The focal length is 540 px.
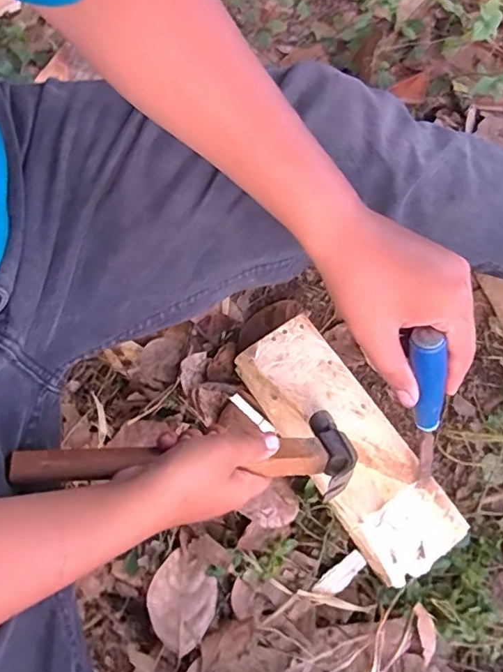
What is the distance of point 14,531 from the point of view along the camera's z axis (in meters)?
0.326

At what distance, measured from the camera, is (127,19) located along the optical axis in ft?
0.974

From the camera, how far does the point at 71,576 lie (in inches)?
13.50

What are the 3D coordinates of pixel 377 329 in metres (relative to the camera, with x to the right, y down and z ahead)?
(0.083, -0.005, 0.352)

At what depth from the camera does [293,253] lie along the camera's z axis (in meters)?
0.511

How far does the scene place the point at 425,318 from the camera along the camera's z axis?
33.9 centimetres

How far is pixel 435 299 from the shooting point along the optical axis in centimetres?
33.2

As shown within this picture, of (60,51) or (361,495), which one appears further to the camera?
(60,51)

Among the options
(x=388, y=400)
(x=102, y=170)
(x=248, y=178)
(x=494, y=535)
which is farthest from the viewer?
(x=388, y=400)

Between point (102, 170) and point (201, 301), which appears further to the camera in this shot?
point (201, 301)

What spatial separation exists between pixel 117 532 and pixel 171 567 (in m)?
0.211

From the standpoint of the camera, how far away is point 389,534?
51.2 centimetres

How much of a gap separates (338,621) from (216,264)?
0.361m

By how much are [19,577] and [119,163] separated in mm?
284

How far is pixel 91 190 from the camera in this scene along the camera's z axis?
410 mm

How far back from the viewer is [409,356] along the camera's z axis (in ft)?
1.172

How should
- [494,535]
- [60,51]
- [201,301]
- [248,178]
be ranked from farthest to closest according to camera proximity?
[60,51]
[494,535]
[201,301]
[248,178]

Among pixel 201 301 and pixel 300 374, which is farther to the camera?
pixel 300 374

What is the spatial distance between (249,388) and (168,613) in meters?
0.226

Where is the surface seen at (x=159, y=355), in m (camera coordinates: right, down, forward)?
(-0.104, 0.021, 0.619)

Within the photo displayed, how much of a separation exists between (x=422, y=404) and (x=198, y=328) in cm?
32.0

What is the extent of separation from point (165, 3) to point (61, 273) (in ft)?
0.665

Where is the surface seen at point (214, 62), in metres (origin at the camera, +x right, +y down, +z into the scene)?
(-0.022, -0.162, 0.308)
